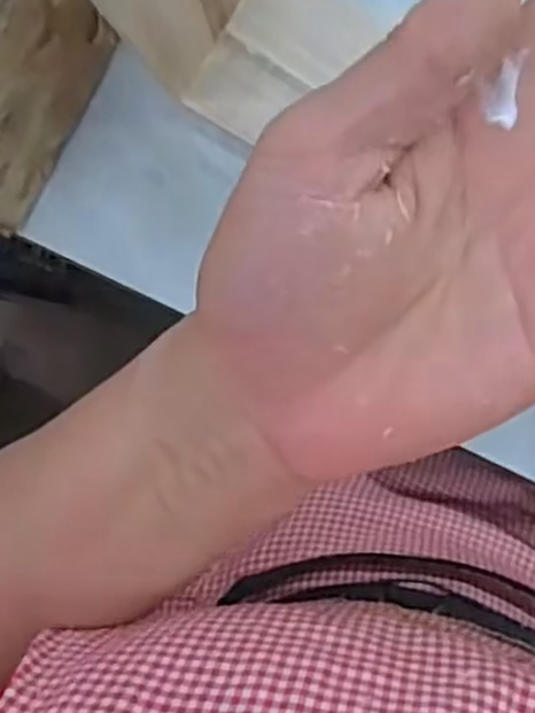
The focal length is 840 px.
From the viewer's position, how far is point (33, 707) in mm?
214

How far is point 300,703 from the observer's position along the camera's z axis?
0.211m

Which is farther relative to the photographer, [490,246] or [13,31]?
[13,31]

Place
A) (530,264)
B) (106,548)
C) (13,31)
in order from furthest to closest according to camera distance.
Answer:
(13,31) → (106,548) → (530,264)

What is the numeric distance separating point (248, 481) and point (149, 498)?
2.9cm

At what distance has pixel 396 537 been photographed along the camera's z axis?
1.352ft

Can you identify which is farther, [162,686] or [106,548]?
[106,548]

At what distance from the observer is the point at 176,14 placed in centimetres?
38.2

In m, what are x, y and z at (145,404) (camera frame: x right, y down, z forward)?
(-0.032, 0.013, 0.228)

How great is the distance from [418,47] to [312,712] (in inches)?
6.22

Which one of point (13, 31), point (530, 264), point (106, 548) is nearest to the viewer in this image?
point (530, 264)

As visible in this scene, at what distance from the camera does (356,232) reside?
18.0 centimetres

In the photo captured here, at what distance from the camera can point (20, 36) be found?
366mm

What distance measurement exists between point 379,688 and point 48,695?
0.281 ft

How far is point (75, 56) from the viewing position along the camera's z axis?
41.7cm

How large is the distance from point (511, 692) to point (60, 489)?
5.41 inches

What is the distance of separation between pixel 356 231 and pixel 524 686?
5.27 inches

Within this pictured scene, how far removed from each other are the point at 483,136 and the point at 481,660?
0.142 meters

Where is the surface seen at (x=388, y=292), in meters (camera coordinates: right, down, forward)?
(0.028, -0.015, 0.192)

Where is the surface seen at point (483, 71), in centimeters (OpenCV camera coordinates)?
(4.9, -6.4, 18.8)

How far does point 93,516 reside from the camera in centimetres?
24.0

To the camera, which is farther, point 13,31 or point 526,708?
point 13,31

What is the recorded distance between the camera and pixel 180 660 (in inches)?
8.92
